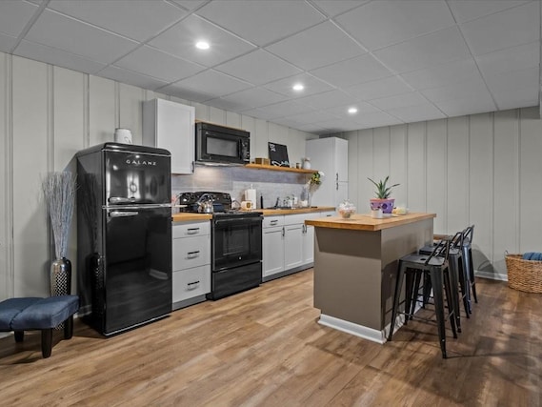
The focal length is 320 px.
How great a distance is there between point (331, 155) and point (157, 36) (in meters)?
4.06

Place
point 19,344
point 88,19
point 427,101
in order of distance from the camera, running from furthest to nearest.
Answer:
point 427,101 > point 19,344 > point 88,19

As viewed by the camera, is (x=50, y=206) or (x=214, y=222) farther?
(x=214, y=222)

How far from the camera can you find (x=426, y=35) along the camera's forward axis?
2477 millimetres

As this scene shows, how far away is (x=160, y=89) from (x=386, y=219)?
2.92 meters

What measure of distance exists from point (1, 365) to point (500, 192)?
5.98 m

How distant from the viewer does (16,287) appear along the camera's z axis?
2920mm

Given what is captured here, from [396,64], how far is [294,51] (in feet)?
3.33

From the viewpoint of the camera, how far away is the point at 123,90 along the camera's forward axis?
358 cm

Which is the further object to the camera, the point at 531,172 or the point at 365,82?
the point at 531,172

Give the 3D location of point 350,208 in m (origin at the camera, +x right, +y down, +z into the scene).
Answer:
(0.76, 0.05, 3.09)

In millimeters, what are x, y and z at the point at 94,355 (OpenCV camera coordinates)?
(-1374, 1182, 2510)

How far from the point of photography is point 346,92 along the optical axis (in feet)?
12.8

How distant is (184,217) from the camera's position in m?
3.44

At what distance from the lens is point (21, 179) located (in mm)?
2931

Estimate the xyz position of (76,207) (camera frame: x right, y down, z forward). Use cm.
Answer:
(-194, 4, 322)

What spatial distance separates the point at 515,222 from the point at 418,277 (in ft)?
8.44

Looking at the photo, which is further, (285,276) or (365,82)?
(285,276)

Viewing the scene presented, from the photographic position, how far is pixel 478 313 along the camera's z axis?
3331 mm

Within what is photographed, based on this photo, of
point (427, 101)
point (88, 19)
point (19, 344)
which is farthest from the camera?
point (427, 101)

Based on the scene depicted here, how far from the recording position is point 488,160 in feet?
15.6

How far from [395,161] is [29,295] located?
5490mm

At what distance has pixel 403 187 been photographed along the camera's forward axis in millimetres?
5666
